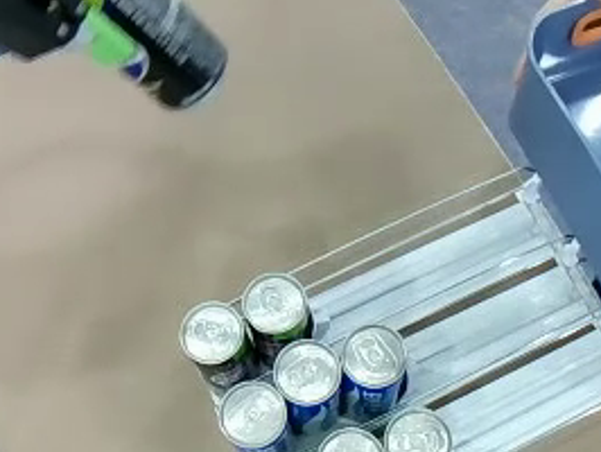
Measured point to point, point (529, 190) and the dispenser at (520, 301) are 119 mm apart.
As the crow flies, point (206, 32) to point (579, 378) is 488 mm.
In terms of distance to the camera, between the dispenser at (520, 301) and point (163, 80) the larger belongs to the dispenser at (520, 301).
